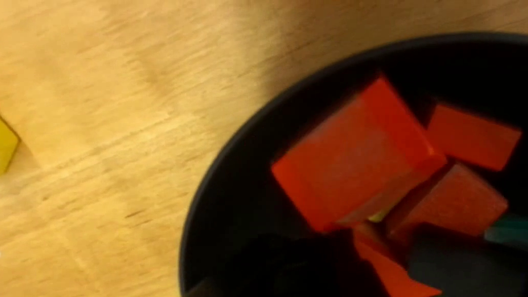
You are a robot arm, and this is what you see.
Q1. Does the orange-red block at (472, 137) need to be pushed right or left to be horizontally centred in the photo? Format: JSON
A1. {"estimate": "left"}

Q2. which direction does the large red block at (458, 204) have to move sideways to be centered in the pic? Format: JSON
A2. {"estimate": "left"}

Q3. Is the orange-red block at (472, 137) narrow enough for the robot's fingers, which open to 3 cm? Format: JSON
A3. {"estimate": true}

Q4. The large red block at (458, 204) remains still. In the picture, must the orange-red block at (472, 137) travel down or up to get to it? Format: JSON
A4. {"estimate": "down"}

